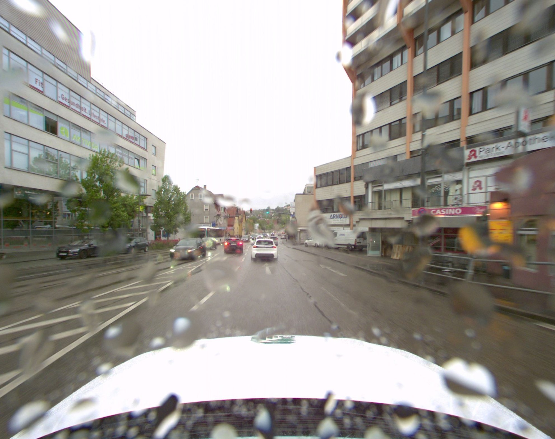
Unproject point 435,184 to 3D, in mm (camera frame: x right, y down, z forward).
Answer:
(12046, -2583, 21266)

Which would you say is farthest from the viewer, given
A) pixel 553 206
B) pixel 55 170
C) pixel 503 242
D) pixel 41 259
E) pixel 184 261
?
pixel 55 170

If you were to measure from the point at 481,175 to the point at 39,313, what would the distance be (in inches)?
867

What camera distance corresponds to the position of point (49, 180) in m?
26.7

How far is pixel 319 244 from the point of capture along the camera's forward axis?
35.7 metres

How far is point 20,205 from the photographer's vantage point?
25.7 m

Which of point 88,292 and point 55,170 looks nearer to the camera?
point 88,292

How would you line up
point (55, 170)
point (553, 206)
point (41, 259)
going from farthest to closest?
point (55, 170)
point (41, 259)
point (553, 206)

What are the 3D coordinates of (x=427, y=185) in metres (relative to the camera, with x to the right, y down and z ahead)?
(11.06, -2.40, 20.61)

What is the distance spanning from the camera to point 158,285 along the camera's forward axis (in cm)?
826

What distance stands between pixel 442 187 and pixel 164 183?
4125cm

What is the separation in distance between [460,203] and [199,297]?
1696 cm

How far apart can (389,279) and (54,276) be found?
13.5 m

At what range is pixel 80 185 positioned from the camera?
90.3ft

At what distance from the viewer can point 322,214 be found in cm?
3881

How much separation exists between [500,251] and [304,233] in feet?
145

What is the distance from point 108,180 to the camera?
96.2 feet

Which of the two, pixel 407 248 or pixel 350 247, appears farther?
pixel 350 247

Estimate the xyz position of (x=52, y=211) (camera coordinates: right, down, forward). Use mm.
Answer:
(-27301, -951, 32188)

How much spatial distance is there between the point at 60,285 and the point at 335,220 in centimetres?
3179

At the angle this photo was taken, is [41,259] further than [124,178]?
No

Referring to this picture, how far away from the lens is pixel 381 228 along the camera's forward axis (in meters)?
24.3

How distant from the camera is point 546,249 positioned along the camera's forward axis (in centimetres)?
725
